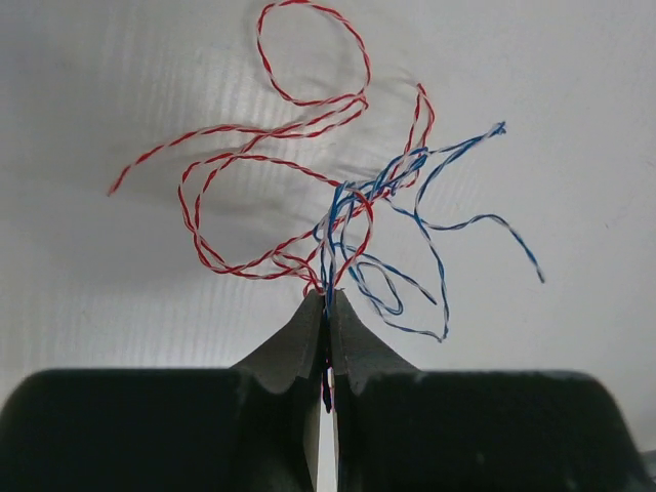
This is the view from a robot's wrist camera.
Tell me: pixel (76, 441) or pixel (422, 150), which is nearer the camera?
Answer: When pixel (76, 441) and pixel (422, 150) are compared by distance to the camera, the closer is pixel (76, 441).
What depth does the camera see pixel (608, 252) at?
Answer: Measured from the camera, pixel (608, 252) is 25.1 centimetres away.
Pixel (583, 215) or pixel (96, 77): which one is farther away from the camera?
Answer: From the camera's viewpoint, the farther of pixel (583, 215) and pixel (96, 77) is pixel (583, 215).
